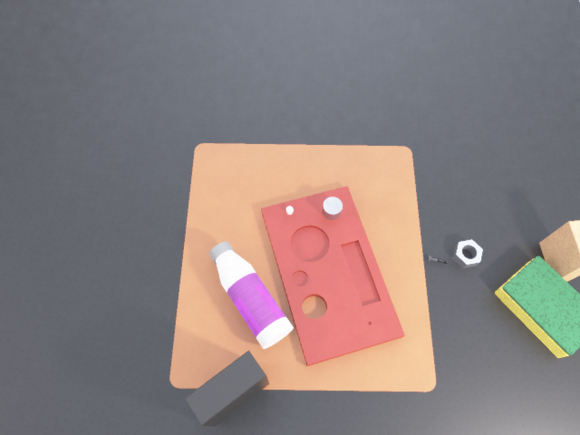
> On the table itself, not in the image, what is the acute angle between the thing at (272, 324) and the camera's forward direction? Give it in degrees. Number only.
35
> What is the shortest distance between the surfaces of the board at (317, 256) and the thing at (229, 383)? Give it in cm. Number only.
5
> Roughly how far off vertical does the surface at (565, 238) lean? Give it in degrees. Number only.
0
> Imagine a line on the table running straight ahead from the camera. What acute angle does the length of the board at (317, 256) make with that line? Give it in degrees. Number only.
17
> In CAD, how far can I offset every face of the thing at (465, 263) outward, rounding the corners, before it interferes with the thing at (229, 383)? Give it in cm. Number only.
29
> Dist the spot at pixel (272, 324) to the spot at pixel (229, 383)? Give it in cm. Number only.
10
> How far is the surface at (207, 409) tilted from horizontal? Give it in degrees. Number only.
0
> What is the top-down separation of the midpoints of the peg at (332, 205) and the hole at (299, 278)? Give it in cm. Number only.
11
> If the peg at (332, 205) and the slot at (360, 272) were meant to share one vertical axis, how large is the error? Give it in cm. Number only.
9
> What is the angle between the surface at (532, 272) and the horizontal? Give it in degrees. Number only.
0
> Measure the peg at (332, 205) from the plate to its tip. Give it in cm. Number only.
2
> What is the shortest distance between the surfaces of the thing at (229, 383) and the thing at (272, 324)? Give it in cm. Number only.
2
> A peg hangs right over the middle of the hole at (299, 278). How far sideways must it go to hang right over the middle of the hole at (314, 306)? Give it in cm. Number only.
4
